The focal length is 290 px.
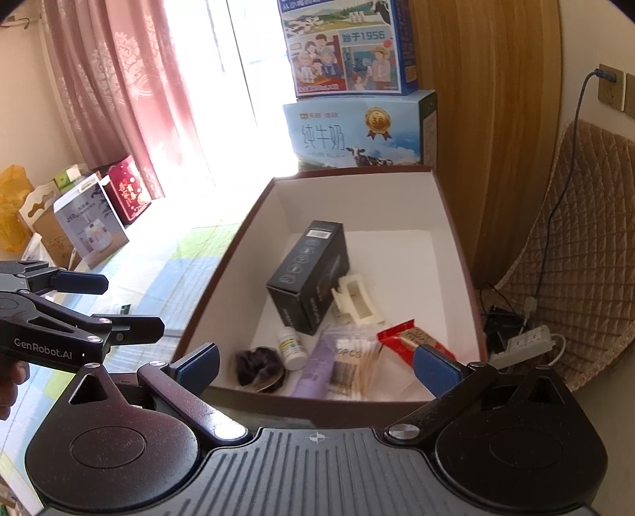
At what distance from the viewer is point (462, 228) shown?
740 mm

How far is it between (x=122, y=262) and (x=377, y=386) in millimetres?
601

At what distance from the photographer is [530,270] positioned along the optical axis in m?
0.62

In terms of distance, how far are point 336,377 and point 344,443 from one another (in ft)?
0.74

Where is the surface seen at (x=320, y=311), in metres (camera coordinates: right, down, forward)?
(0.005, 0.044, 0.356)

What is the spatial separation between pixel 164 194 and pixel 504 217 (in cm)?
179.1

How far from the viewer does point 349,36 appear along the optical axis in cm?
37.4

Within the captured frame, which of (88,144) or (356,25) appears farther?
(88,144)

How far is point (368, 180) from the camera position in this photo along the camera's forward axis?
418mm

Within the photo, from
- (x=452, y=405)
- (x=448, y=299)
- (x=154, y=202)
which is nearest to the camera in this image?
(x=452, y=405)

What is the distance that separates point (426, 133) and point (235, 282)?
1.245ft

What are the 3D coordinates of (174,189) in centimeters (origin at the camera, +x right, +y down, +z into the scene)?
(-88.2, -52.9, 164.9)

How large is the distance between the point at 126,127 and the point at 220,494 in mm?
1892

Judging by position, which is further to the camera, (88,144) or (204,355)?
(88,144)

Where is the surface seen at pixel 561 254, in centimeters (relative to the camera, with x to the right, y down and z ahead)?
(53.8, -4.6, 48.6)

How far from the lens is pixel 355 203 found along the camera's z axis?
0.45 m

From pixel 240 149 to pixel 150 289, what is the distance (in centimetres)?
140.3

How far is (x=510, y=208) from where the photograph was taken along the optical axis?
665 mm

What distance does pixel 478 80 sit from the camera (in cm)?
46.5

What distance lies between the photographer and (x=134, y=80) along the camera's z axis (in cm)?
114.7

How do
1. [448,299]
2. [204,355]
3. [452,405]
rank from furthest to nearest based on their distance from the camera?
[448,299], [204,355], [452,405]

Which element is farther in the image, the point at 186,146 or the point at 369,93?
the point at 186,146

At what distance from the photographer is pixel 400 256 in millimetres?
429
